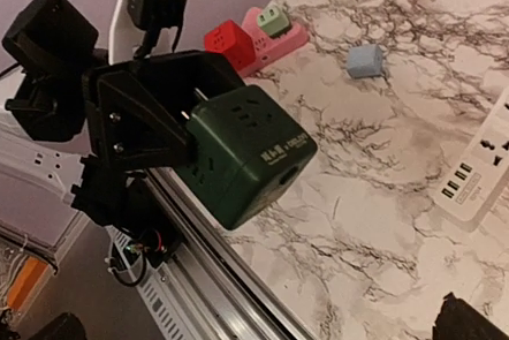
<question>The small blue adapter: how wide? Give it in millimetres.</question>
<answer>Just about 52 mm.</answer>
<question>Order the small blue adapter and the white power strip by distance to the camera: which is closest?</question>
<answer>The closer one is the white power strip.</answer>
<question>Measure how far the white power strip at x=491, y=152 and the green plug at x=243, y=152 are from each other. Give it in millimetres.</question>
<answer>Best guess: 273 mm.</answer>
